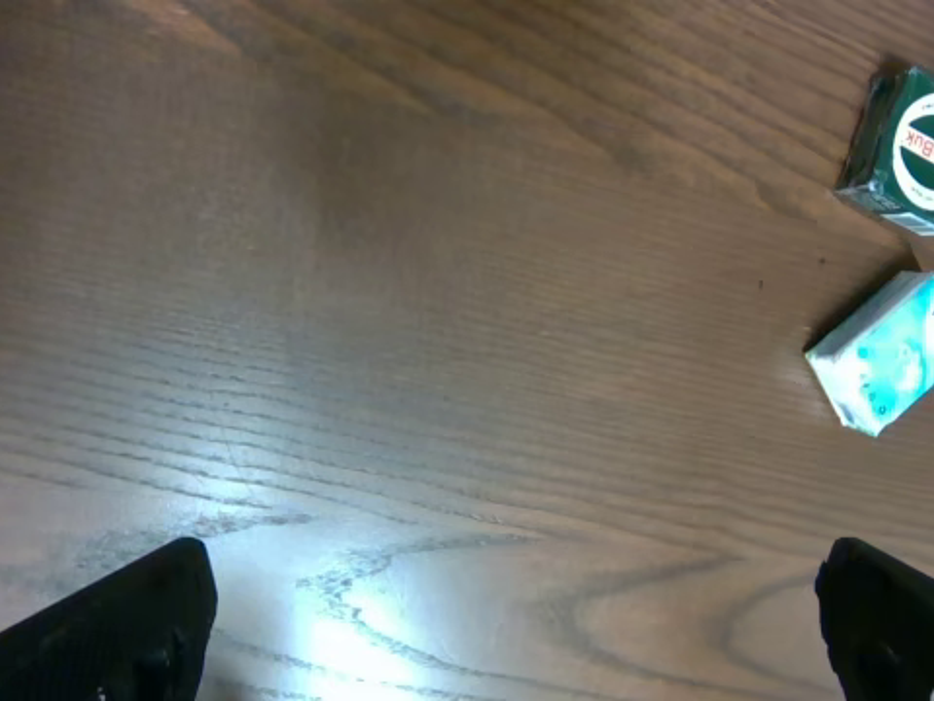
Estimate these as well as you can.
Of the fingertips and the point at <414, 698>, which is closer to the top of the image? The fingertips.
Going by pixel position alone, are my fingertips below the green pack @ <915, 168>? Yes.
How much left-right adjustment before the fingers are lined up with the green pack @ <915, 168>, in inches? Right by 7.8 inches.
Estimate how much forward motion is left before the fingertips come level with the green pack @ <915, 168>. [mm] 244 millimetres.
